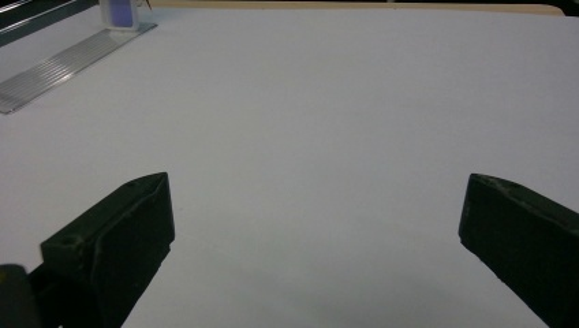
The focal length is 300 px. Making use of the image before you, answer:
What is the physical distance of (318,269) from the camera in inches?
6.38

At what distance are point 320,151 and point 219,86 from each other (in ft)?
0.487

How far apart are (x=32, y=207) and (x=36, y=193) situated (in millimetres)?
16

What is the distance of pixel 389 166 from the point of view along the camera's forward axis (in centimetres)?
20.7

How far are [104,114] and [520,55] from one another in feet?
1.365

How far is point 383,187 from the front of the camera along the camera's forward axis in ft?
0.640

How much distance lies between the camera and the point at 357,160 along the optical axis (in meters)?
0.215

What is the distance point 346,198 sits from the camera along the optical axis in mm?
193

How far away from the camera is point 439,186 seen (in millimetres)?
190

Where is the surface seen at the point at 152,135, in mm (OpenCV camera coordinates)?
(-124, -25, 268)

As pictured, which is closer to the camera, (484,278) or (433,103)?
(484,278)

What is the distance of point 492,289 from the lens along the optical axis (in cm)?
14.4

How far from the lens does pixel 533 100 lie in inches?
9.27

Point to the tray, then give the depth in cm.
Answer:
(60, 64), 41.0 cm

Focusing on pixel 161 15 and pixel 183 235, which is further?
pixel 161 15

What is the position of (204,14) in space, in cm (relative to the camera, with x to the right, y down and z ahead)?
(-13.9, -24.5, 48.5)

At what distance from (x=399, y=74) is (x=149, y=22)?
419 millimetres

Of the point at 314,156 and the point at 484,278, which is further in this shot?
the point at 314,156
